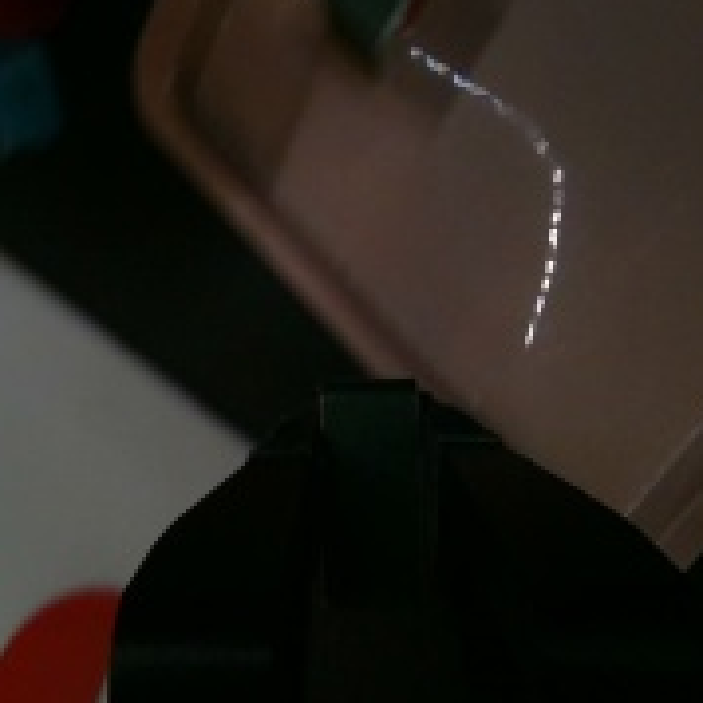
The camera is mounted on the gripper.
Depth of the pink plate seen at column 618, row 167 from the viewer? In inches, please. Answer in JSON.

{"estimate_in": 7.9}

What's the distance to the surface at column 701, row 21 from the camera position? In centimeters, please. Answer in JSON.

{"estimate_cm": 19.4}

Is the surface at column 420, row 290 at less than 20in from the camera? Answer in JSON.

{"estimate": true}

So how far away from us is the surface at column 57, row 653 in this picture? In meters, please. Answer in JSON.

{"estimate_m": 0.226}

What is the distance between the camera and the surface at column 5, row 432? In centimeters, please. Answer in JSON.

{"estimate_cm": 21.7}

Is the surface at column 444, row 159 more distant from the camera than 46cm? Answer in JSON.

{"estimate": false}

